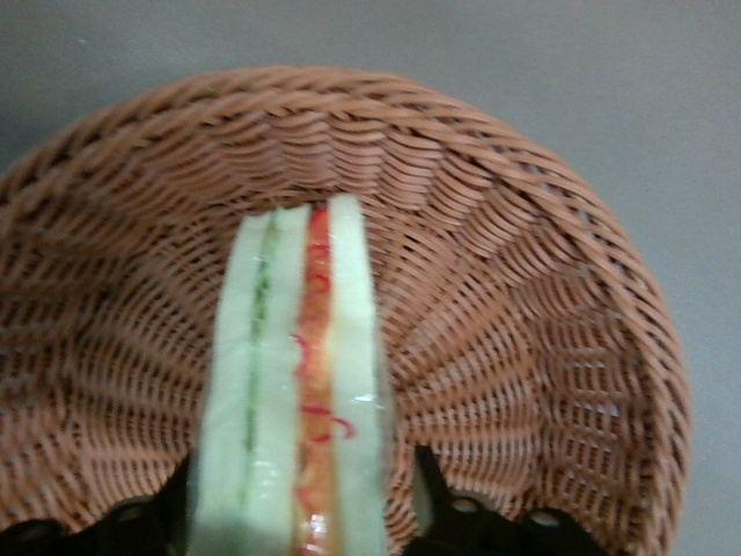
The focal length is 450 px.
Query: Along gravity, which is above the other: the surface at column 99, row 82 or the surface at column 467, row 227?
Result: the surface at column 467, row 227
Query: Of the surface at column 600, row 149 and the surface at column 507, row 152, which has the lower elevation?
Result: the surface at column 600, row 149
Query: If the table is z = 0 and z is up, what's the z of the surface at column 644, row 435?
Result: approximately 2.1 inches
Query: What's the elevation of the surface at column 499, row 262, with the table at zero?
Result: approximately 0.9 inches
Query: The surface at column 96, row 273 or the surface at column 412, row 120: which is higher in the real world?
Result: the surface at column 412, row 120
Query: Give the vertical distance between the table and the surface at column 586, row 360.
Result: approximately 1.4 inches
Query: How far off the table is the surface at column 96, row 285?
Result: approximately 0.6 inches
